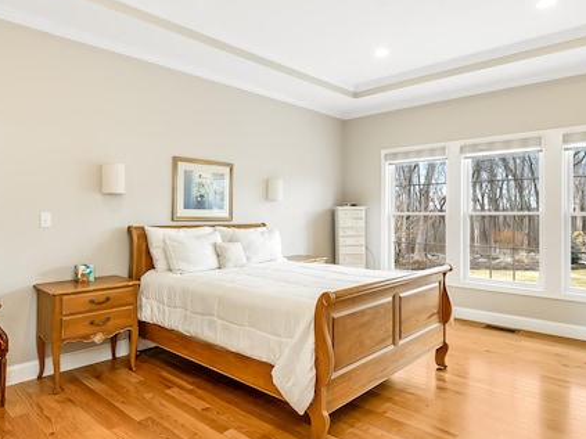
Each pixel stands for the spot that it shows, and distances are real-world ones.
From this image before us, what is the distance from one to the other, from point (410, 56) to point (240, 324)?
3130mm

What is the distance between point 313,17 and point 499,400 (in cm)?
313

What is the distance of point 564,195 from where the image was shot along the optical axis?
4.34 m

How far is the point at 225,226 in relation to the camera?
4.44 metres

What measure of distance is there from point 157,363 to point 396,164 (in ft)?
12.6

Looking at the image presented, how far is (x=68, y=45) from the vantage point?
11.0 ft

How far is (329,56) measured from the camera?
4216 mm

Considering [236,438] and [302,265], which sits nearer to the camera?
[236,438]

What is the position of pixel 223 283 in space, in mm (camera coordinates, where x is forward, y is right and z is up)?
(3032, -496, -454)

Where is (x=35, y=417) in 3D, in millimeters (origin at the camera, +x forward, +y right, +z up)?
(2615, -1587, -1218)

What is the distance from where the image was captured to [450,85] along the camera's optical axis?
465 cm

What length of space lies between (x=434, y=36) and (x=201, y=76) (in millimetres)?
2242

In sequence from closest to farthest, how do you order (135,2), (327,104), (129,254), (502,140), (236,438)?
(236,438)
(135,2)
(129,254)
(502,140)
(327,104)

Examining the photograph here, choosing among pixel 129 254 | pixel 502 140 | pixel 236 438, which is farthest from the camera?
pixel 502 140

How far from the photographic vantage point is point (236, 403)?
2.84m

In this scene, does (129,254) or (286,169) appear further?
(286,169)

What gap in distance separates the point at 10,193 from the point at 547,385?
4171mm

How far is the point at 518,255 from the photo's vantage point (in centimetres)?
468

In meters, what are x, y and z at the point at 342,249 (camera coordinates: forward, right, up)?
(5.65, 0.66, -0.40)

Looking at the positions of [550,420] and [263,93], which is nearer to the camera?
[550,420]

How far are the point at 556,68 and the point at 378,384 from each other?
3.49m

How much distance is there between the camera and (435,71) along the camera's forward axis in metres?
4.52

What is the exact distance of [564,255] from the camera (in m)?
4.32
